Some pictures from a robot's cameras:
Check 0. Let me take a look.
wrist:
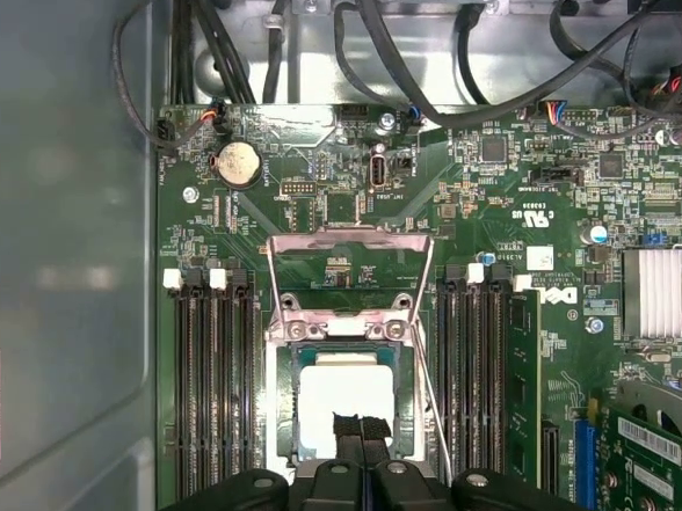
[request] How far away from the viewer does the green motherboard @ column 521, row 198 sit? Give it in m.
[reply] 0.227 metres
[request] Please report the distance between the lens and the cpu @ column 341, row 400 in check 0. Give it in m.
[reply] 0.211 metres
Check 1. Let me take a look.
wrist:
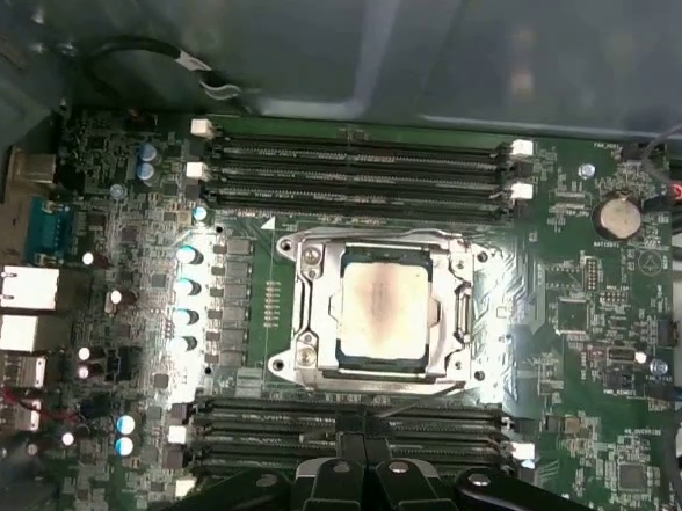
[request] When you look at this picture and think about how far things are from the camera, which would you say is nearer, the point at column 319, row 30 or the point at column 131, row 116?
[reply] the point at column 319, row 30
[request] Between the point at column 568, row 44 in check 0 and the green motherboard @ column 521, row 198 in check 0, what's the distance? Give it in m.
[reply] 0.074 metres
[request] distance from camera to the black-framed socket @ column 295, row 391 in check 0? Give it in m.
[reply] 0.217 metres
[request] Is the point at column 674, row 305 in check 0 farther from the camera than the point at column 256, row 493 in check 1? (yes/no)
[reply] yes
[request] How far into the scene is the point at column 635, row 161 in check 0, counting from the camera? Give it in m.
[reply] 0.229 metres
